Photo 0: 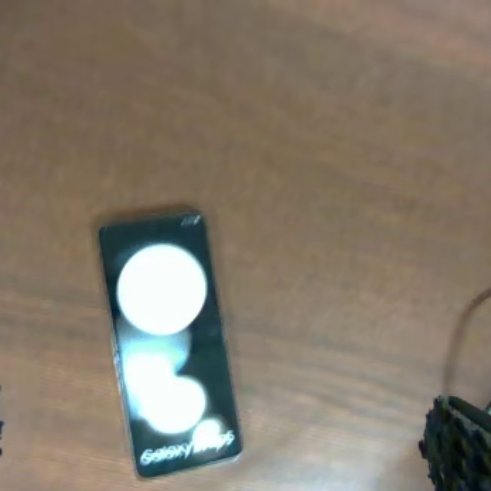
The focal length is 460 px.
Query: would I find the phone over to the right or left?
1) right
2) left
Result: 2
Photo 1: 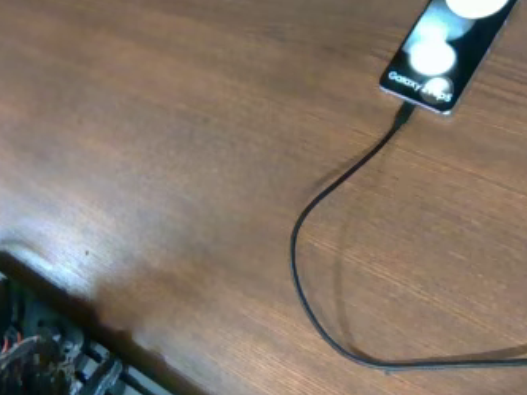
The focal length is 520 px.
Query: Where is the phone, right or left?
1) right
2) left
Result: 1
